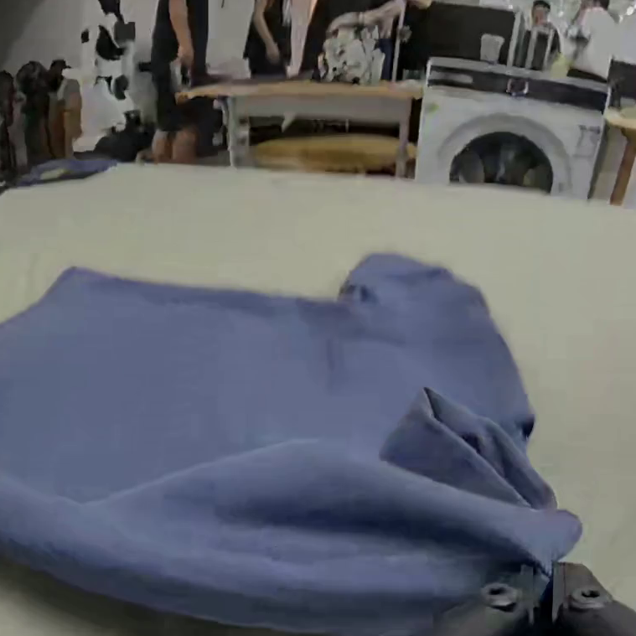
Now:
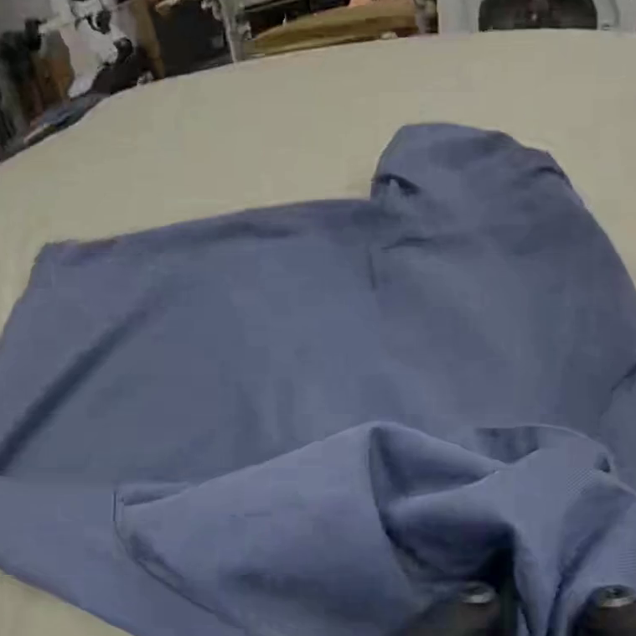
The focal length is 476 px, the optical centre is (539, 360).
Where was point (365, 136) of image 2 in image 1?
[338, 252]
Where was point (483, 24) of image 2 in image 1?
[454, 174]
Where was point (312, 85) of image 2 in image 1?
[301, 203]
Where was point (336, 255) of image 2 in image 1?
[305, 336]
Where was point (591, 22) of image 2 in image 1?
[547, 182]
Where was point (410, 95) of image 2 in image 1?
[379, 228]
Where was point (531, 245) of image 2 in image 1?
[451, 347]
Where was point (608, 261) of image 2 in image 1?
[505, 362]
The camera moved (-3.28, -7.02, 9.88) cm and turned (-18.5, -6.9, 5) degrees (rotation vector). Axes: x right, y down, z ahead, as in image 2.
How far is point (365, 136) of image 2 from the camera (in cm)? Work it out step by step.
Same point in image 1: (338, 252)
Lens distortion: too large to triangulate
Depth: about 48.9 cm
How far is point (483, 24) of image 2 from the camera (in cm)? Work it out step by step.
Same point in image 1: (454, 174)
Lens distortion: too large to triangulate
Depth: about 118.4 cm
